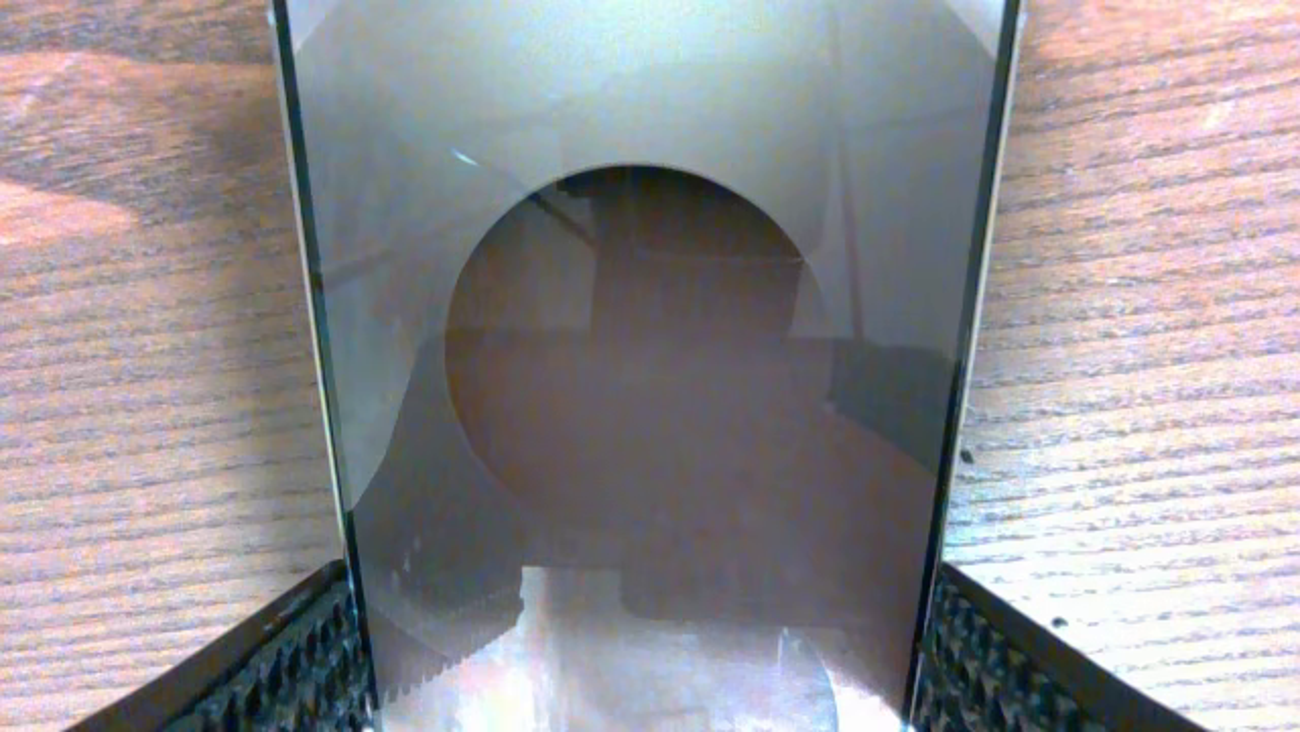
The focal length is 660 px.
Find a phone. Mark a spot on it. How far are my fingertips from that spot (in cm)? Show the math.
Where the fingertips would meet: pixel (648, 600), depth ~ 9.5 cm
Phone: pixel (642, 196), depth ~ 7.5 cm
Forward = object depth - fingertip depth = 7.5 - 9.5 = -2.0 cm
Right of the fingertips ~ 0.0 cm
Down from the fingertips ~ -5.3 cm
Straight-line distance = sqrt(forward**2 + right**2 + down**2) = sqrt((-2.0)**2 + 0.0**2 + (-5.3)**2) = 5.7 cm
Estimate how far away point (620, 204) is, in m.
0.075
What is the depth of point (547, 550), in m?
0.088
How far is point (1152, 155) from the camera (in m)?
0.079
